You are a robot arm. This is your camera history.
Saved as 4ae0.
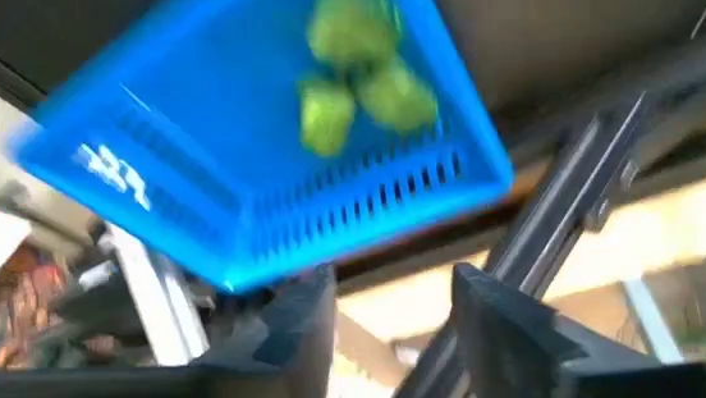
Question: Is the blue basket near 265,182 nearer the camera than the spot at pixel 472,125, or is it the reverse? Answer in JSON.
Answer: {"estimate": "spot at pixel 472,125"}

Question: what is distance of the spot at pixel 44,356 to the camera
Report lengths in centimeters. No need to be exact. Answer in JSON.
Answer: {"estimate_cm": 38}

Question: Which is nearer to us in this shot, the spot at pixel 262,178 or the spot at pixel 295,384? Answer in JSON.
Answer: {"estimate": "spot at pixel 295,384"}

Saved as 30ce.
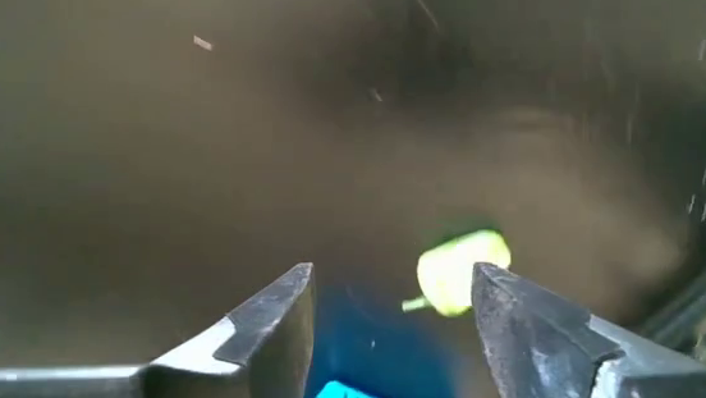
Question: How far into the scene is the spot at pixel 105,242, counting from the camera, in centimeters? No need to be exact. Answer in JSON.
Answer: {"estimate_cm": 21}

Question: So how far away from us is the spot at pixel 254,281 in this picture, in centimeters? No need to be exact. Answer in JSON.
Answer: {"estimate_cm": 21}

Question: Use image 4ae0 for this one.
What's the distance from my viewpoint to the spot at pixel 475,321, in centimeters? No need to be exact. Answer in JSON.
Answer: {"estimate_cm": 9}

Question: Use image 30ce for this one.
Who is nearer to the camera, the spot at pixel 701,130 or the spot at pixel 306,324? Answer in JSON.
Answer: {"estimate": "spot at pixel 306,324"}

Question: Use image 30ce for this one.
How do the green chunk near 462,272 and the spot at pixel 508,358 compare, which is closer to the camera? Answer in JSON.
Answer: {"estimate": "spot at pixel 508,358"}

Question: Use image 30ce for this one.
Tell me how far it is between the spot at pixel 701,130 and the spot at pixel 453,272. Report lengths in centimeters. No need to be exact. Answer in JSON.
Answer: {"estimate_cm": 11}

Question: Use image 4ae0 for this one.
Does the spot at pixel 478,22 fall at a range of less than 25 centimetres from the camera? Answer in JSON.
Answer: {"estimate": true}

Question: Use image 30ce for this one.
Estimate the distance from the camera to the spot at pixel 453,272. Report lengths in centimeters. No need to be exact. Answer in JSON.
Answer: {"estimate_cm": 18}

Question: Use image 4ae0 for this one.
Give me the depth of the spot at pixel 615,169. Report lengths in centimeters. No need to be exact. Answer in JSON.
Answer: {"estimate_cm": 18}

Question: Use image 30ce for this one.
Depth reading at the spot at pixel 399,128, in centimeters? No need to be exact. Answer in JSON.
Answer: {"estimate_cm": 17}

